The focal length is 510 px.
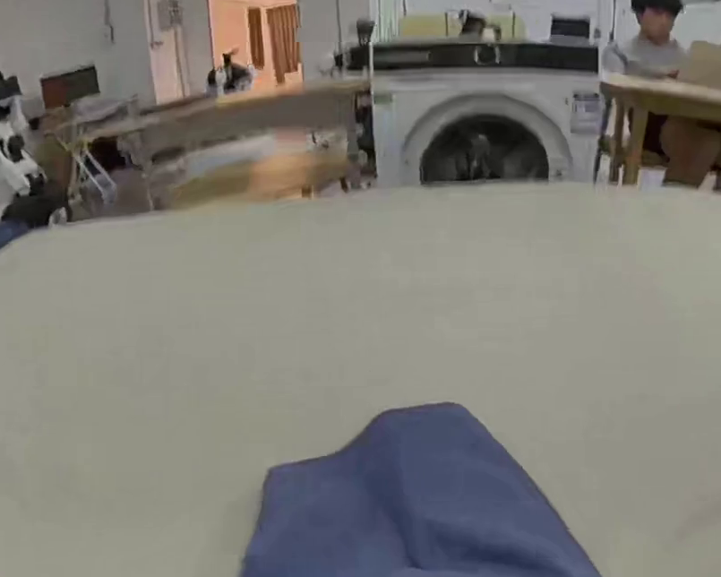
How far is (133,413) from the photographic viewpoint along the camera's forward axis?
38.6cm

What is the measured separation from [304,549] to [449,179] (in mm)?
1250

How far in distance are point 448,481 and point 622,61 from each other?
2301 mm

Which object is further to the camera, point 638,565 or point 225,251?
point 225,251

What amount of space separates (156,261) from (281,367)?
401 mm

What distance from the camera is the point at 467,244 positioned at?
24.60 inches

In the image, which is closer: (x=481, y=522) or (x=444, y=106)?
(x=481, y=522)

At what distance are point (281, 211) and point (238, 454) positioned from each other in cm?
58.7

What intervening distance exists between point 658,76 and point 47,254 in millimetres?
2036

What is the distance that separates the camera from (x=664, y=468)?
10.15 inches

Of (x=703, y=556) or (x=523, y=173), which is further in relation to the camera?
(x=523, y=173)

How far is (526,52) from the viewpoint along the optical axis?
1161 millimetres

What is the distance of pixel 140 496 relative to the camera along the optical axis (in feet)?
0.987

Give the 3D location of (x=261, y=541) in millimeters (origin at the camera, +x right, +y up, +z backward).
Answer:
(-56, -126, -240)

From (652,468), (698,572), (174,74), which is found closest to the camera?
(698,572)

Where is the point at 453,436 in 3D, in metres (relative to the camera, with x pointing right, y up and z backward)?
(0.053, -0.085, -0.282)

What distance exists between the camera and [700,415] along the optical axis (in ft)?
0.961

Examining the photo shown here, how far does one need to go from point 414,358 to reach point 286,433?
121 millimetres

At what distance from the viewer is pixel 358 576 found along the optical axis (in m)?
0.216

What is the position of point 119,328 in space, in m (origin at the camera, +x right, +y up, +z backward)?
(-0.268, -0.033, -0.533)

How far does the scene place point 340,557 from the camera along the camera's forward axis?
22.9 centimetres

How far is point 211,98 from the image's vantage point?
5.567ft

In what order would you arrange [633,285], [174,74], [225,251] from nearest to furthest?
[633,285] < [225,251] < [174,74]
